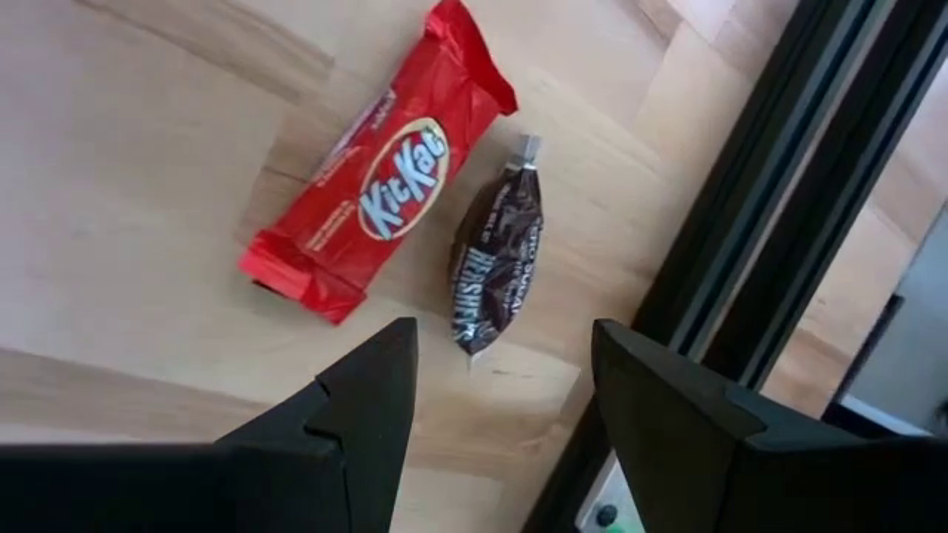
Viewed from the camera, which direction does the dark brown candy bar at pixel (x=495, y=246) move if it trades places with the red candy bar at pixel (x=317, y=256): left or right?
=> left
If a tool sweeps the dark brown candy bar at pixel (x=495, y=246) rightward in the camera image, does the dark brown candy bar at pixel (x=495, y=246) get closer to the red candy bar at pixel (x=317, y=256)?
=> no
